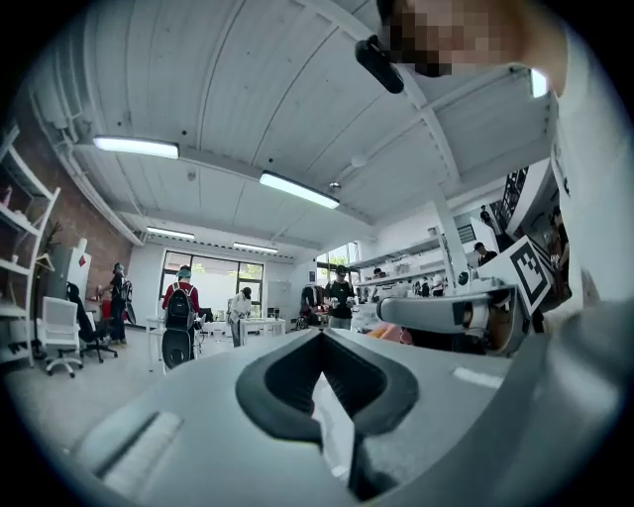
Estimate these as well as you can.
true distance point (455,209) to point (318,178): 3.6m.
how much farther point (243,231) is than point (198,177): 1.6m.
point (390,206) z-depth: 2.8m.
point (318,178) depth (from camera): 2.1m.
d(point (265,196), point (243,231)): 1.4m.
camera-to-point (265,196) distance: 2.5m.
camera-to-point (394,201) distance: 2.7m.
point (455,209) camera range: 3.0m.
